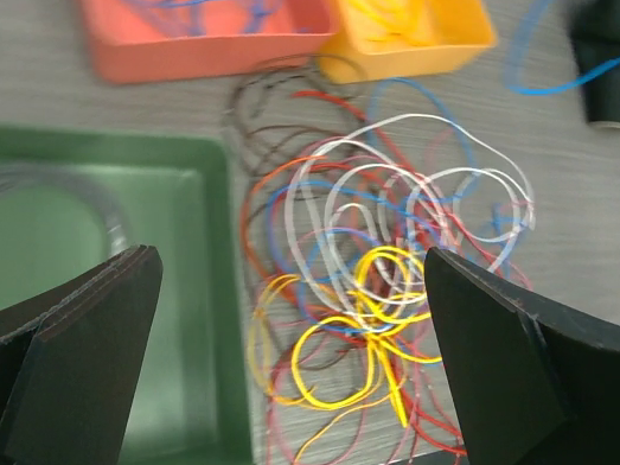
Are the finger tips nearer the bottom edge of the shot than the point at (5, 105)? Yes.
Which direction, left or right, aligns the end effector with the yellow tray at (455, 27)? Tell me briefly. Right, judging by the image.
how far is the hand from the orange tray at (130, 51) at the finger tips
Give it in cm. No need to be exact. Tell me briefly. Around 22 centimeters, I'd say.
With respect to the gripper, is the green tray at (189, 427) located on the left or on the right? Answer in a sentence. I'm going with left.
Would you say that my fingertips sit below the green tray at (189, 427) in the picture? No.
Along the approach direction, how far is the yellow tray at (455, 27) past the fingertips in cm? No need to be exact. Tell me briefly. 38 centimeters ahead.
